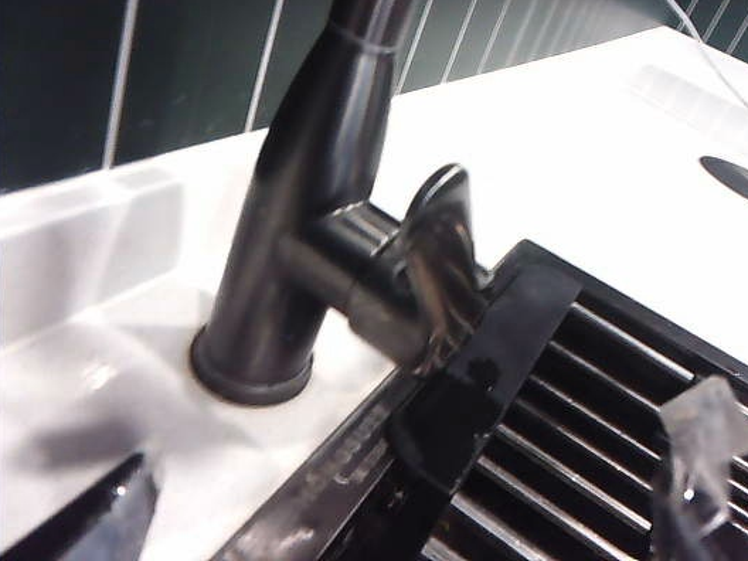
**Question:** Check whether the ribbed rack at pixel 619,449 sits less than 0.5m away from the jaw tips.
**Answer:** yes

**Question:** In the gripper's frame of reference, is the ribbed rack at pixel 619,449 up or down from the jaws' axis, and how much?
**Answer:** 0.246m down

